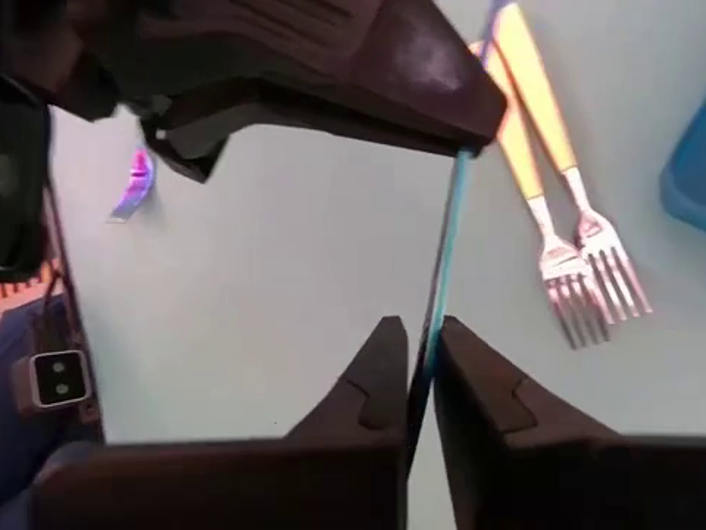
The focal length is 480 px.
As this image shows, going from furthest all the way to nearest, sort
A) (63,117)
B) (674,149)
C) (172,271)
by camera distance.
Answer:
(63,117)
(172,271)
(674,149)

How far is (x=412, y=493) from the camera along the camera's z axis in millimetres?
310

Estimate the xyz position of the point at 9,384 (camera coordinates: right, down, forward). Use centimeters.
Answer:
(-27.9, 9.8, 39.3)

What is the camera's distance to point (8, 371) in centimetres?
39.7

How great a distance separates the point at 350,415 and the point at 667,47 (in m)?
0.31

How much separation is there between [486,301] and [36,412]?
14.09 inches

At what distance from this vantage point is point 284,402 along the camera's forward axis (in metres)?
0.35

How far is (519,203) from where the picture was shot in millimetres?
295

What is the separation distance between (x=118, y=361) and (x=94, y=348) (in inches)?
1.19

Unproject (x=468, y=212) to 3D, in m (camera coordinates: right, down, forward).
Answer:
(0.075, -0.034, 0.307)

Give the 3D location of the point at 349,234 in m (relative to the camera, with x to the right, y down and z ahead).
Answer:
(-0.002, -0.022, 0.340)

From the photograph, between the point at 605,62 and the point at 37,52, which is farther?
the point at 605,62

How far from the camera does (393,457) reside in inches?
1.38

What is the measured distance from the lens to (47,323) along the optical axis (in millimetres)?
416

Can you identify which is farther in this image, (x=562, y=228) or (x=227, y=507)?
(x=562, y=228)

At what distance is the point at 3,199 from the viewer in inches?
4.28

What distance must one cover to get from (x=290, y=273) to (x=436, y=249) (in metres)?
0.11

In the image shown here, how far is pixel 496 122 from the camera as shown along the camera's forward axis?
0.344 feet

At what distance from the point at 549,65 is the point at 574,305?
0.491 ft

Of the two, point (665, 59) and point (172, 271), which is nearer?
point (665, 59)

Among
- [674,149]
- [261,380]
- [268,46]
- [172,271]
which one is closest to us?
[268,46]

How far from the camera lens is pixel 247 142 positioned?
1.249 feet

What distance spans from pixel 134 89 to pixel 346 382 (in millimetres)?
74
